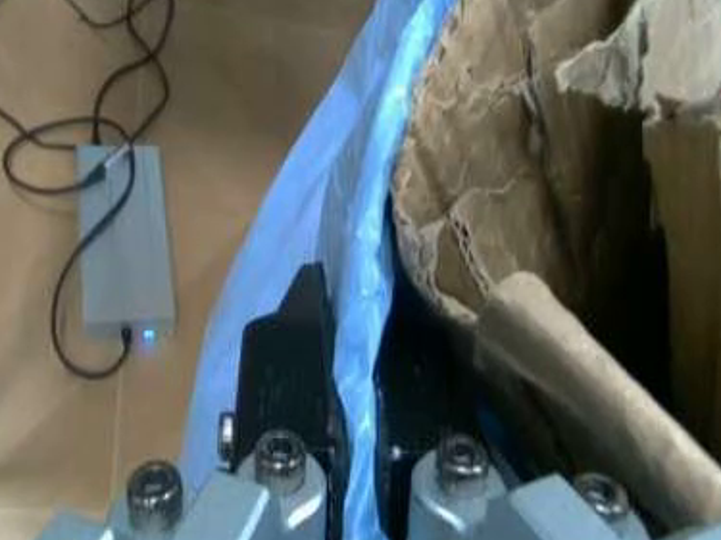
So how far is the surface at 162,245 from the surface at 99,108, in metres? 0.270 metres
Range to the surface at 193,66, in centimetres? 119.8 centimetres
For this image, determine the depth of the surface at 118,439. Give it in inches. 33.4 inches
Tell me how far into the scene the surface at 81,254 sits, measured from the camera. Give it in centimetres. 90.7 centimetres
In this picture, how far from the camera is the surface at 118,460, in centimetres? 83.5 centimetres
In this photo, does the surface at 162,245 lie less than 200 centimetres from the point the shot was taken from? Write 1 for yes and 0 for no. 1
